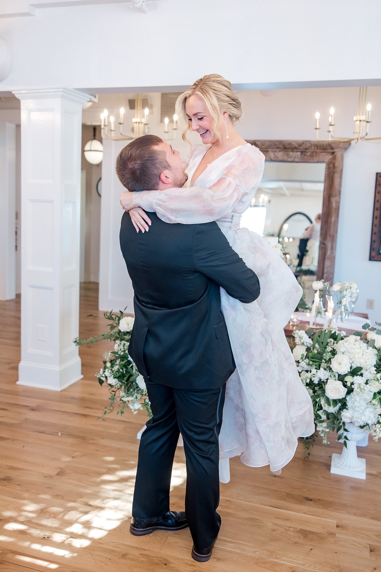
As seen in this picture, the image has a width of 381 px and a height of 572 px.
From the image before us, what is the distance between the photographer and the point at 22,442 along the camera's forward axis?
276cm

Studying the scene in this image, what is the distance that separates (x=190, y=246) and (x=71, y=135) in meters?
2.36

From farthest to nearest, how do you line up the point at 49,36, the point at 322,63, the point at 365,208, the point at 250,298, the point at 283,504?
the point at 365,208 → the point at 49,36 → the point at 322,63 → the point at 283,504 → the point at 250,298

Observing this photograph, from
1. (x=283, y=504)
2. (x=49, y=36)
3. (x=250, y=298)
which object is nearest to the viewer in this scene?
(x=250, y=298)

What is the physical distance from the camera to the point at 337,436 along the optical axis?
2773 mm

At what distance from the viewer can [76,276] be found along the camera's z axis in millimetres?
3686

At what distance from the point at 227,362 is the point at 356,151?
424 cm

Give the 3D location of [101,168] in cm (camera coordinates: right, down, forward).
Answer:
(-142, -187, 768)

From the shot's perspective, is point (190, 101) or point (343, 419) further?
point (343, 419)

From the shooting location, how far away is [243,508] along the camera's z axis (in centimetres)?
223

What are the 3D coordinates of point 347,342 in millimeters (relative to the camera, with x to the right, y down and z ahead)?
(798, 286, 2439)

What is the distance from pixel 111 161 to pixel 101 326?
7.17ft

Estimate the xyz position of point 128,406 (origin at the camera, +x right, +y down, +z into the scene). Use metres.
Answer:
(-0.39, 0.75, 2.99)

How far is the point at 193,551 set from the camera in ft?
6.17

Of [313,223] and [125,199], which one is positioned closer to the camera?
[125,199]

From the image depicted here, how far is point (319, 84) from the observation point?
2.84 metres

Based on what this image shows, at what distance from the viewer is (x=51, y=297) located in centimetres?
354

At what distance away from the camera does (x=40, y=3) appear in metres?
3.25

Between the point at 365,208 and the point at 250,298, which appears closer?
the point at 250,298

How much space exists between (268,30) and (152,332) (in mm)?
2069

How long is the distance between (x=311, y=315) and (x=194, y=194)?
6.73ft

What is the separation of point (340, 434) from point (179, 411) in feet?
3.86

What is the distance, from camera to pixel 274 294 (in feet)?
6.37
